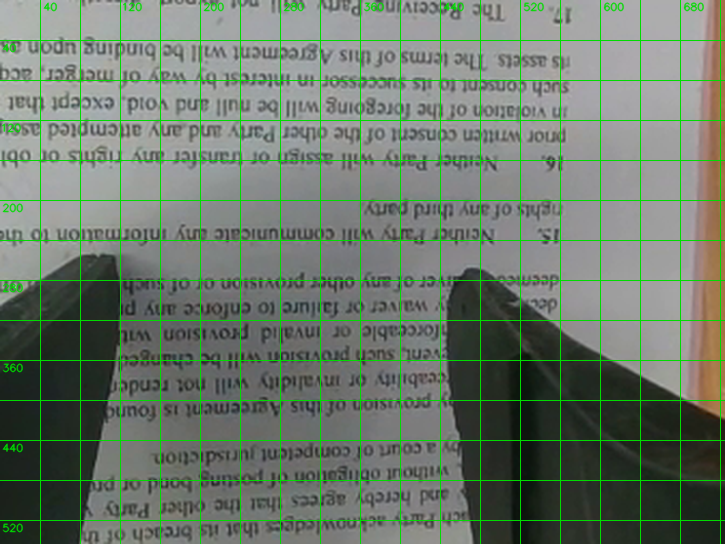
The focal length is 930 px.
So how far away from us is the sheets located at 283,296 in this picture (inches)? Roughly 6.2 inches
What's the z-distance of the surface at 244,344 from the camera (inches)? Roughly 6.2 inches
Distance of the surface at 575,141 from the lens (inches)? Roughly 6.5 inches
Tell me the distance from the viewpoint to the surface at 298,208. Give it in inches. Roughly 6.1 inches
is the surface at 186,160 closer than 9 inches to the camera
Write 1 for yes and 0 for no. 1
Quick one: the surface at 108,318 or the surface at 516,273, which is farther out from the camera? The surface at 516,273
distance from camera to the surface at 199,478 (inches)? Roughly 6.3 inches
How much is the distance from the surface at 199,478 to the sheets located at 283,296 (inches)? Roughly 1.3 inches
